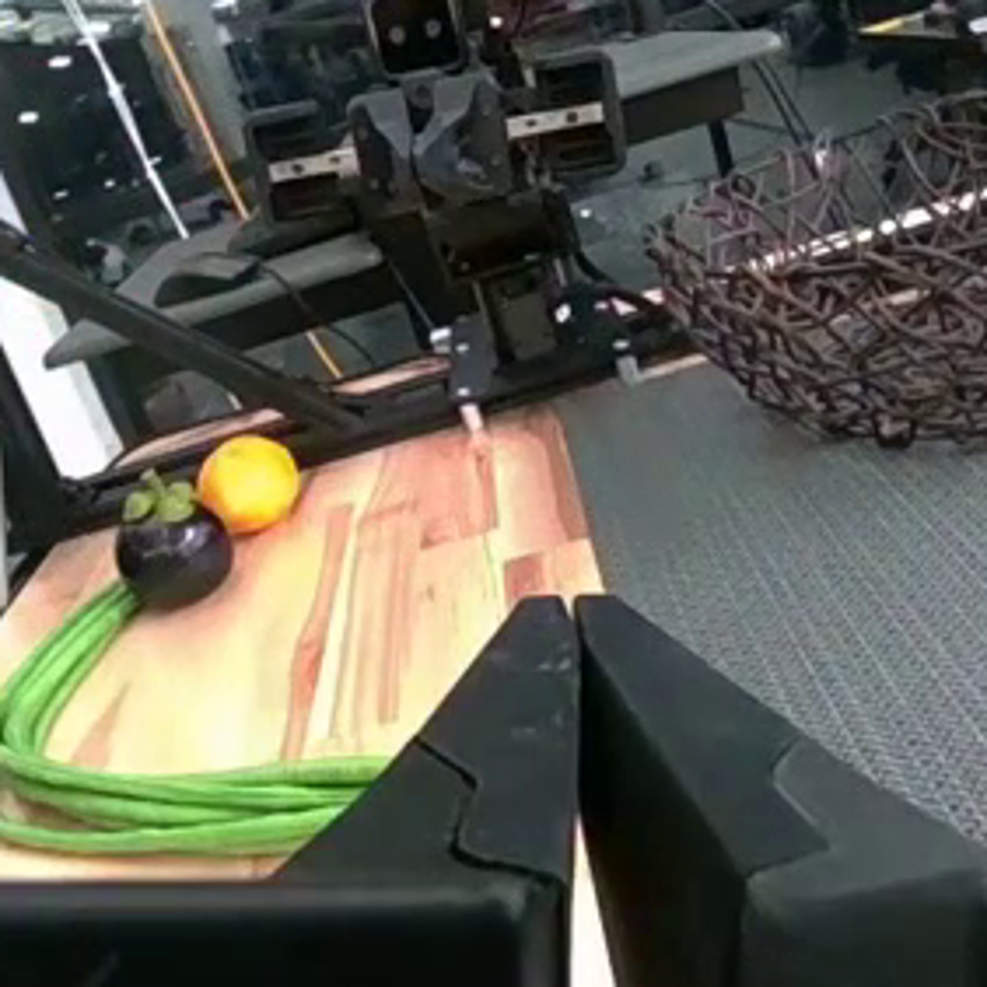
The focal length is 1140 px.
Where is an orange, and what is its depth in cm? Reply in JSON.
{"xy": [250, 477], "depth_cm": 68.5}
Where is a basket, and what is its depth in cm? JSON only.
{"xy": [981, 271], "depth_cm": 44.7}
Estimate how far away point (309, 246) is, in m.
1.217
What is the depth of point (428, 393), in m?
0.798
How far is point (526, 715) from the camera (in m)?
0.078
